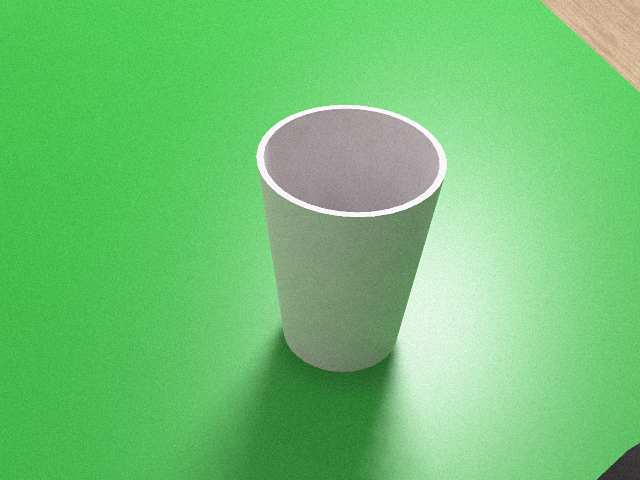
- What's the camera's distance to the cup at <347, 253>, in cm? Roughly is fine.
= 41
- How much distance separates the camera from the spot at pixel <390, 149>, in cm? Roughly is fine.
= 46
- What's the range from the camera to the spot at pixel <307, 223>, in cm? Roughly is fine.
= 40
- Which is further off, the spot at pixel <324, 338> or the spot at pixel <421, 274>?
= spot at pixel <421, 274>
